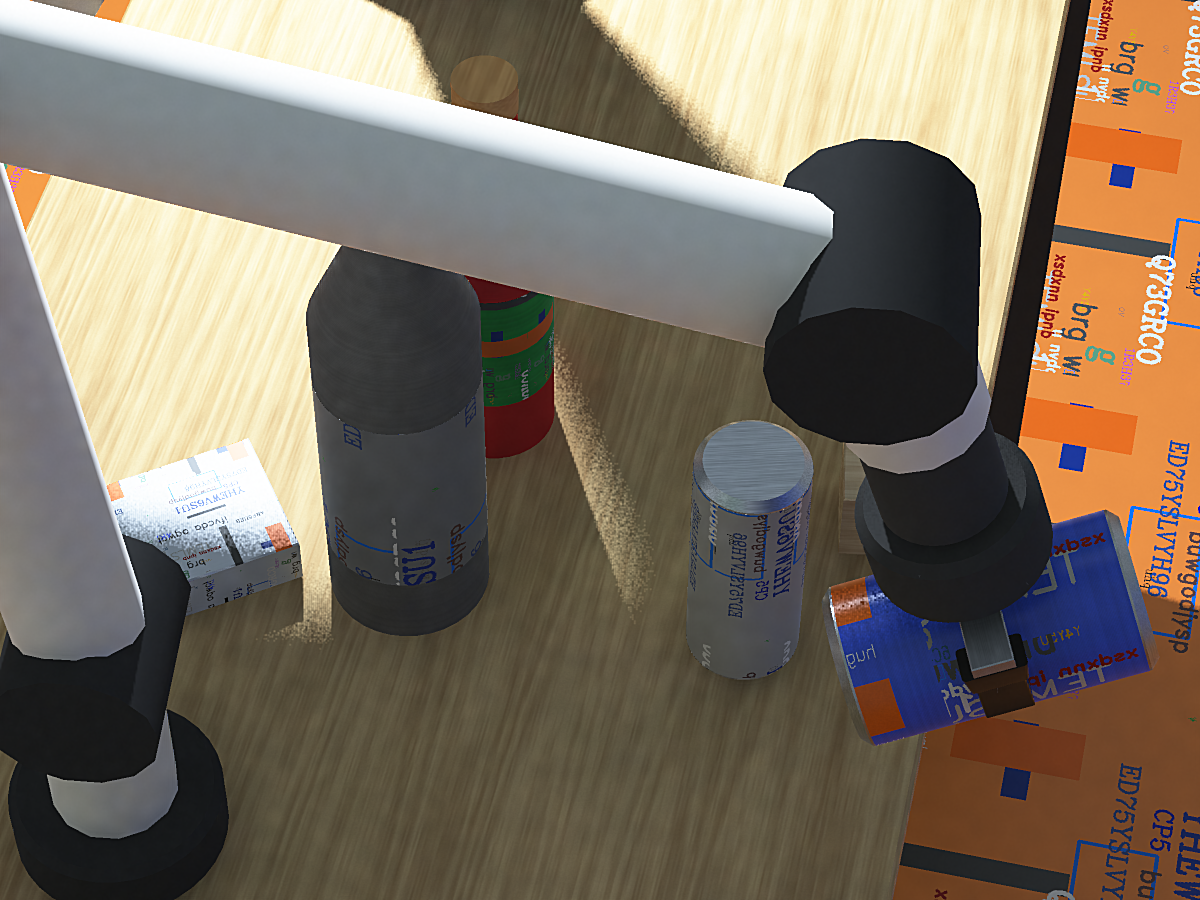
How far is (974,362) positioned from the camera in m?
1.131

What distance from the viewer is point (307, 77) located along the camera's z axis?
1128 mm

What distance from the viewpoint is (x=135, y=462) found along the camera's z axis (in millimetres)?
1634

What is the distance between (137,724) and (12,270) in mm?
245

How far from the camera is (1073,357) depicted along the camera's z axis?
251.1 centimetres

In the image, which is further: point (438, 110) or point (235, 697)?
point (235, 697)

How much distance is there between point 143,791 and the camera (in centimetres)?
143.9

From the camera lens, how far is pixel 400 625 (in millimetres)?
1563

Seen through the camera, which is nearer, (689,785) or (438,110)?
(438,110)

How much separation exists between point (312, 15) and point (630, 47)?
0.579ft

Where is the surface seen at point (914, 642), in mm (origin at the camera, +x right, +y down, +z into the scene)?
(122, 75, 1297)

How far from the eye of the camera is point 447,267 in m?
1.139

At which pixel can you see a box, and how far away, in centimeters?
[212,523], 157.7 centimeters

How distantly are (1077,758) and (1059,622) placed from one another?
101.6 cm

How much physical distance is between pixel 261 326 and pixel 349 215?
1.885ft

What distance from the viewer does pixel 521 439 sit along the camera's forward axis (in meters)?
1.631

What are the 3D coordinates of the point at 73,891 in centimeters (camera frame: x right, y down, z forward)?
(-23.0, 19.3, 145.8)

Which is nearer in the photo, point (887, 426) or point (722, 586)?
point (887, 426)
